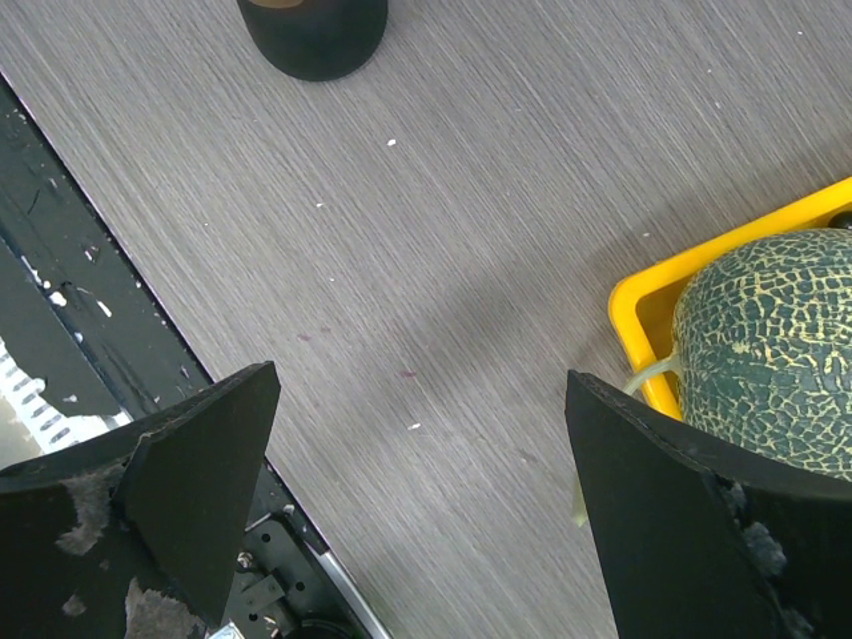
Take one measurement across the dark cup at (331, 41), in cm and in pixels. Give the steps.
Actual size ≈ 7.8 cm
Opposite edges: (253, 41), (380, 41)
Size in pixels = 380 − 253 = 127 px
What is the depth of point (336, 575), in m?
0.355
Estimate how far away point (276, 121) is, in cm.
34.1
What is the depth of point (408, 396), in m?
0.345
